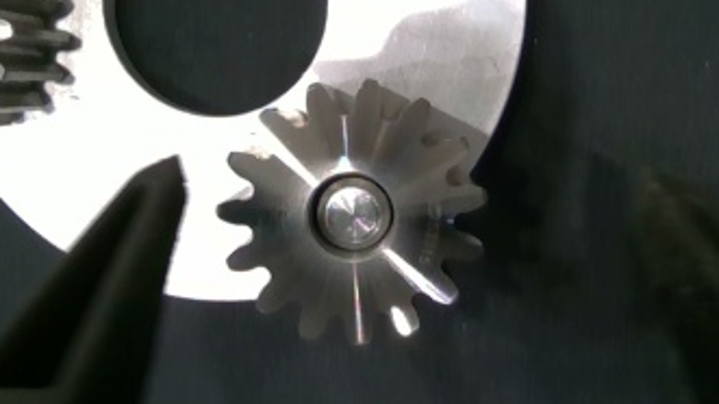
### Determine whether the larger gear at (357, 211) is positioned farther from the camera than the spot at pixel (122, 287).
Yes

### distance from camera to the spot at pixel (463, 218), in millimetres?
171 millimetres

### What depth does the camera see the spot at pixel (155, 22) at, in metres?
0.164 metres

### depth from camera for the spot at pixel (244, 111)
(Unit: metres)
0.166 metres

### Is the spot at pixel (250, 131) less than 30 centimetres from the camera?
Yes

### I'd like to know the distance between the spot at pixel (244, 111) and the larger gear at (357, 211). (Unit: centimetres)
5.9 centimetres

